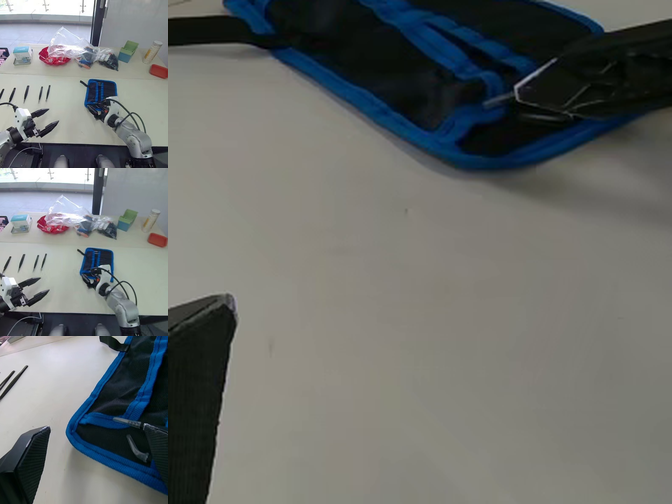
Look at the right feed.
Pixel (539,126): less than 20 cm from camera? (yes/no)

no

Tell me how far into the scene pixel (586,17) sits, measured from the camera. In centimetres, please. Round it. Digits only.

38

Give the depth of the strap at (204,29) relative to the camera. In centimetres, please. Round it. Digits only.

33

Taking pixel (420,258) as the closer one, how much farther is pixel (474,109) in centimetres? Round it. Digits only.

6

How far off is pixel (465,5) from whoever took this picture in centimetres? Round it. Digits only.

38

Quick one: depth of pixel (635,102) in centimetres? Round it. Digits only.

25

